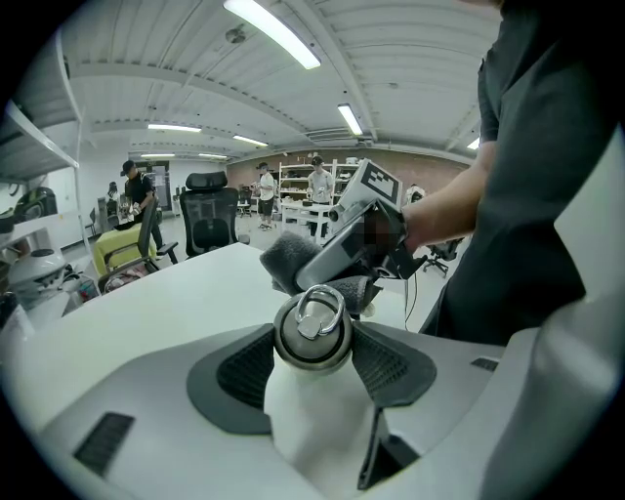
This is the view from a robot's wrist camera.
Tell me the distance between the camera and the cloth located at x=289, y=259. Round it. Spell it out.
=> Fifteen centimetres
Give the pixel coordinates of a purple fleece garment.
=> No purple fleece garment in view
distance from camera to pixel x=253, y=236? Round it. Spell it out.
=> Three hundred eleven centimetres
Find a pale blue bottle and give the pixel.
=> Can't see any pale blue bottle
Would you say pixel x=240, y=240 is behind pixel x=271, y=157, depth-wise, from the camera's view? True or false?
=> False
